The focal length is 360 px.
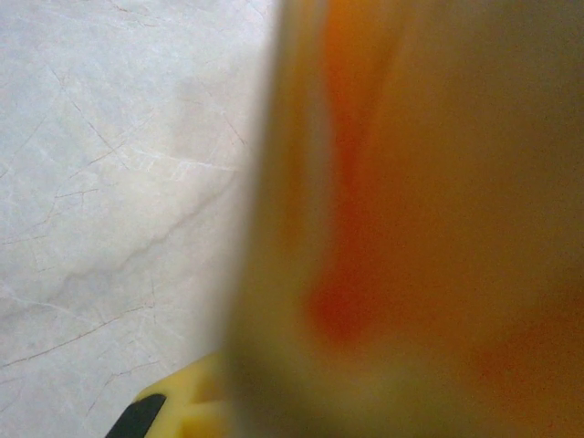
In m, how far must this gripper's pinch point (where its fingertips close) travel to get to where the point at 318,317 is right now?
0.017

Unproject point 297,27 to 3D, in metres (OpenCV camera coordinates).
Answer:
(0.004, -0.084, 0.156)

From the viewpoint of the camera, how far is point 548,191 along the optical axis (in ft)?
0.419

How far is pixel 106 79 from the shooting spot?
137 mm

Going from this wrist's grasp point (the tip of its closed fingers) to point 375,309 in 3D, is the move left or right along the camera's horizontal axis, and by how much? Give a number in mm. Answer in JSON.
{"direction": "right", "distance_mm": 26}

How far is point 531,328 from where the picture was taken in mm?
106

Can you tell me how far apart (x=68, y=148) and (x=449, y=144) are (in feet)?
0.450

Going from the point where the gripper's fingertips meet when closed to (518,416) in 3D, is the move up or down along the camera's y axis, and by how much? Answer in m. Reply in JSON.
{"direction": "down", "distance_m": 0.017}

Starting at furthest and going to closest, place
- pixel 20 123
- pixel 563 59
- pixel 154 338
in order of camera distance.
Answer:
pixel 563 59 > pixel 20 123 > pixel 154 338

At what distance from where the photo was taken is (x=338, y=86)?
142 millimetres

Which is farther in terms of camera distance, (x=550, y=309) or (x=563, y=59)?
(x=563, y=59)

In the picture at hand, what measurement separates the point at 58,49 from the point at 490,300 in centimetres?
18.2

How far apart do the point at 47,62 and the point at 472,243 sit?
17.0cm

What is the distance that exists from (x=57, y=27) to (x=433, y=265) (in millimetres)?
172

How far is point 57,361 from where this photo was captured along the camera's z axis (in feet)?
0.320

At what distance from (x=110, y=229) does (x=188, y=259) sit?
27 mm

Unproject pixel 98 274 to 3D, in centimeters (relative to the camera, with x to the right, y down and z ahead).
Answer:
(-5.7, 1.6, 10.8)

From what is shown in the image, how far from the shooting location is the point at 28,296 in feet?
0.340

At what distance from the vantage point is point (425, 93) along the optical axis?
14.3cm

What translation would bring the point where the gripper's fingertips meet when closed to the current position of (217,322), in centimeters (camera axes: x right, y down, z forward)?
(-2.1, -0.5, 1.2)

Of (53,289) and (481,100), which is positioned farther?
(481,100)

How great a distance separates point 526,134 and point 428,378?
3.96 inches

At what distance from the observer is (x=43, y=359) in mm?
97

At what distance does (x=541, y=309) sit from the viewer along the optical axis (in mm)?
109

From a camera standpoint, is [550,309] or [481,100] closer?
[550,309]

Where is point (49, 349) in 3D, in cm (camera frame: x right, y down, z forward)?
(-6.6, 3.6, 9.8)

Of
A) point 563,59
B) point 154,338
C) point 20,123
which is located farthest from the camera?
point 563,59
